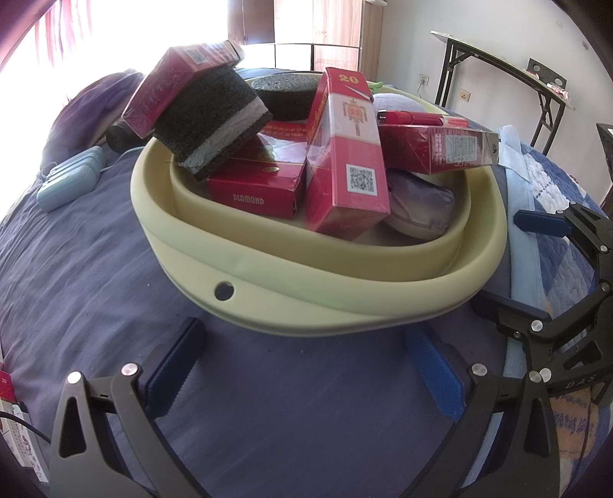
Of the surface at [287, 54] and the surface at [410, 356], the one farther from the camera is the surface at [287, 54].
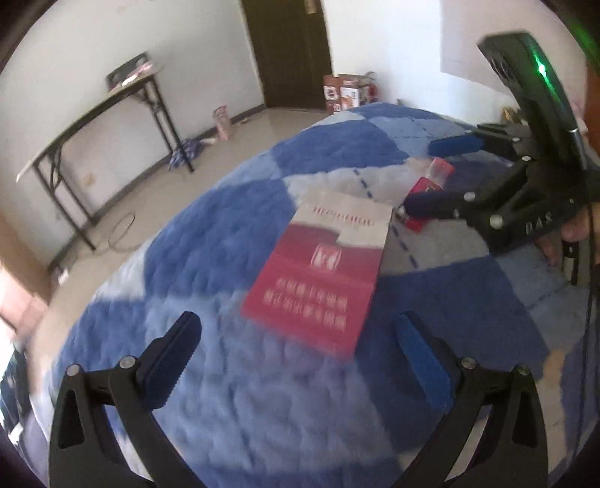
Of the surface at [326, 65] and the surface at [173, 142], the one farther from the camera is the surface at [173, 142].
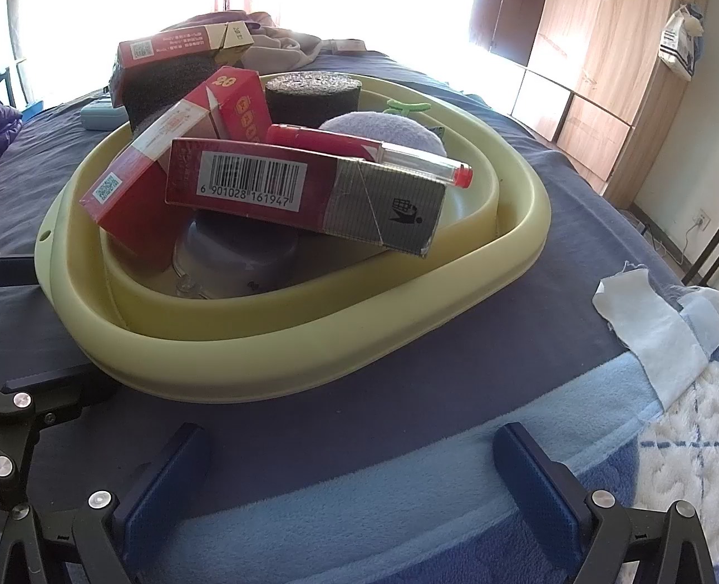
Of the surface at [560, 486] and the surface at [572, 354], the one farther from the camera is the surface at [572, 354].
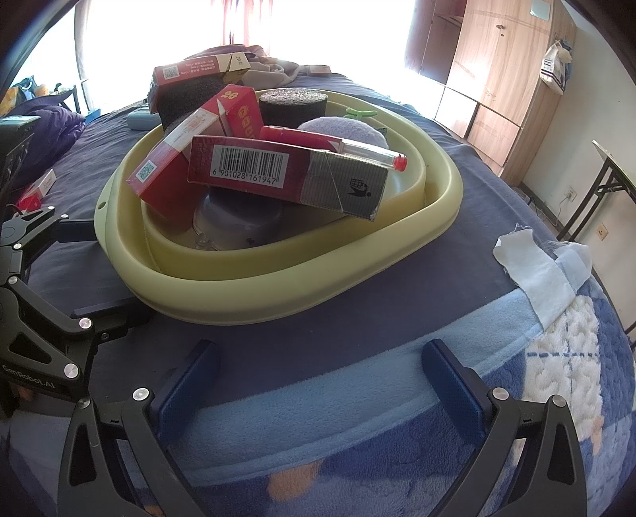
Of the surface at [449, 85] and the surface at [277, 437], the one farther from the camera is the surface at [449, 85].
